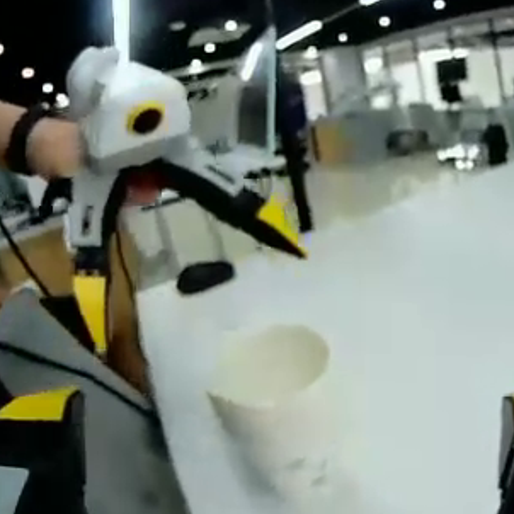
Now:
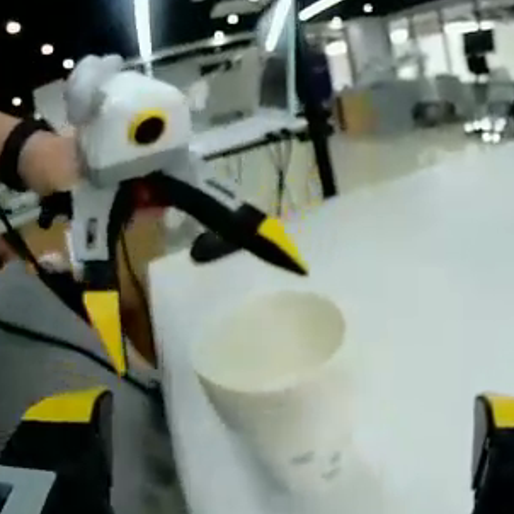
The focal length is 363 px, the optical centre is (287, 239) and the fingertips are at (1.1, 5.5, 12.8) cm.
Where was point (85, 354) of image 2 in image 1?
[82, 375]
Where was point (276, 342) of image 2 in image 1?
[273, 368]
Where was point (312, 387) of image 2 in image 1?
[306, 403]
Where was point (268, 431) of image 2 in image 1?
[264, 442]
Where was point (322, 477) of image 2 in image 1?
[313, 484]
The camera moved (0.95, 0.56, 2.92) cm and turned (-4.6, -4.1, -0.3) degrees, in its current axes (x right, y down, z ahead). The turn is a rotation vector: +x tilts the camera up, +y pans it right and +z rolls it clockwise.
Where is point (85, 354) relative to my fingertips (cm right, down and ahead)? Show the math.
In image 1: (82, 375)
Lens distortion: too large to triangulate
Depth ~ 24.5 cm
Right of the camera ~ -16.0 cm
Down from the camera ~ 9.2 cm
From the fingertips = (right, down, depth) - fingertips = (-16.0, 9.2, 24.5) - (1.1, 5.5, 12.8) = (-17.1, 3.7, 11.7) cm
Would the fingertips close on that exact spot? no
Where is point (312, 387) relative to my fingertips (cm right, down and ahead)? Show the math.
In image 1: (306, 403)
Lens distortion: too large to triangulate
Depth ~ 13.4 cm
Right of the camera ~ 1.0 cm
Down from the camera ~ 5.8 cm
From the fingertips = (right, down, depth) - fingertips = (1.0, 5.8, 13.4) - (1.1, 5.5, 12.8) = (-0.1, 0.3, 0.6) cm
Would the fingertips close on that exact spot? maybe
